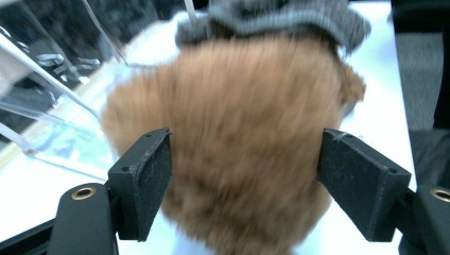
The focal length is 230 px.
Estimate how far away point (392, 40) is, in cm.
37.2
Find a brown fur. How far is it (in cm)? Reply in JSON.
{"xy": [247, 98], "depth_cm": 11.4}
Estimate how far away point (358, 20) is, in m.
0.205
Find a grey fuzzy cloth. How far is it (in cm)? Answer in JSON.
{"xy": [238, 18], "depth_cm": 18.2}
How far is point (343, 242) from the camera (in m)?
0.196
